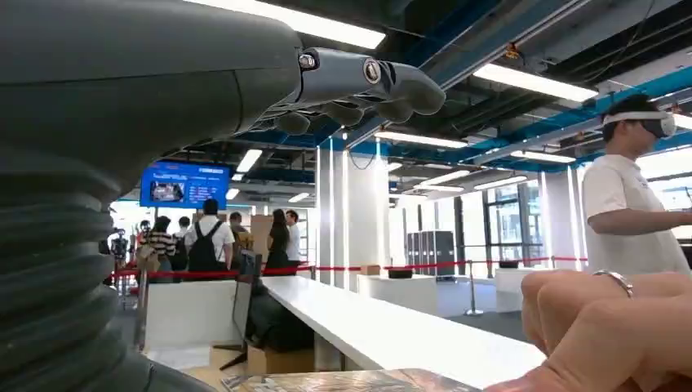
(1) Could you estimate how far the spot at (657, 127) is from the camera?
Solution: 1.367 meters.
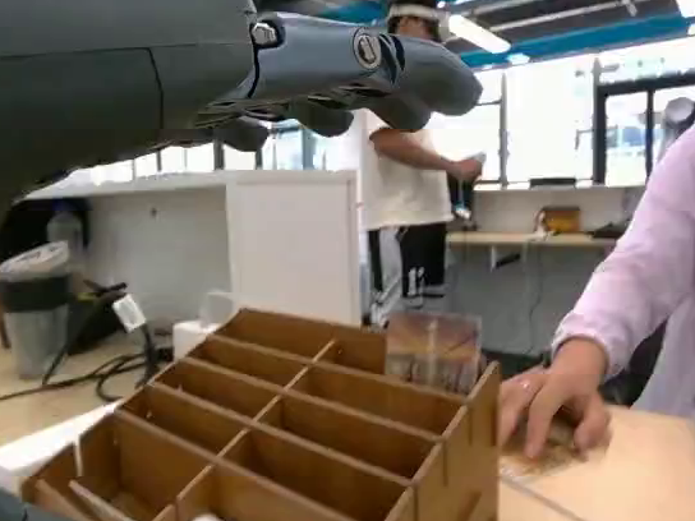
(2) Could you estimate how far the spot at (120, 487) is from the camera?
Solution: 0.300 meters.
